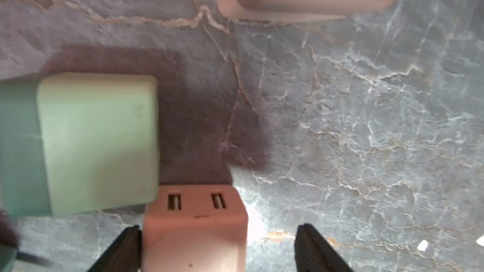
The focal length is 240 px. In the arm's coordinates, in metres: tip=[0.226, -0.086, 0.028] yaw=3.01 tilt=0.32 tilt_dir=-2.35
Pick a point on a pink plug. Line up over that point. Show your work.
Pink plug: at (193, 251)
Going straight down, the gripper lands at: (218, 235)
Error right in the image: about -0.010 m
Error up in the image: about 0.002 m
Image right, in the arm's axes = (cos(yaw), sin(yaw)) = (cos(3.01), sin(3.01)) = (-0.991, 0.131)
Image up, in the arm's axes = (-sin(yaw), cos(yaw)) = (-0.131, -0.991)
Move = error right * image right + error up * image up = -0.010 * (-0.991, 0.131) + 0.002 * (-0.131, -0.991) = (0.010, -0.003) m
Target = tip + move = (0.226, -0.086) + (0.010, -0.003) = (0.236, -0.089) m
Length of the move = sqrt(0.010^2 + (-0.003)^2) = 0.010 m
Lined up before moving (within 0.02 m)? 0.010 < 0.02, so yes
